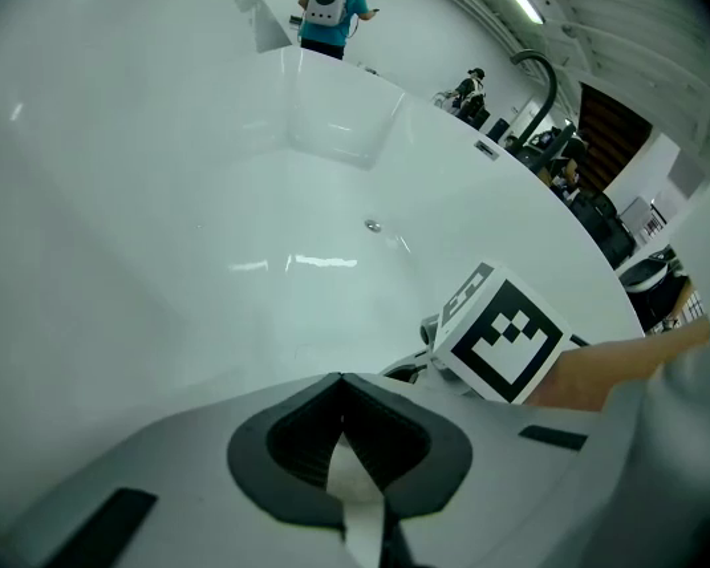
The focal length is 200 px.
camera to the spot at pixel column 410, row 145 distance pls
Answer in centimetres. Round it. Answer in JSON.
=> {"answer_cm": 77}
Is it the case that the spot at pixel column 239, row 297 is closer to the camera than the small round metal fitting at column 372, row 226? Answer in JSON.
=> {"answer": true}
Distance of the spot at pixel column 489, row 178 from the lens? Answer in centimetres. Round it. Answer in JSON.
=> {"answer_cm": 49}
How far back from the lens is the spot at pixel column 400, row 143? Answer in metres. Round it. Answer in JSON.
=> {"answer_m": 0.83}
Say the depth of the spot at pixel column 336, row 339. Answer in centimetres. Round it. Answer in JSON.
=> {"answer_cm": 42}
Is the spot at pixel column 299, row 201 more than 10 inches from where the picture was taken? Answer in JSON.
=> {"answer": true}
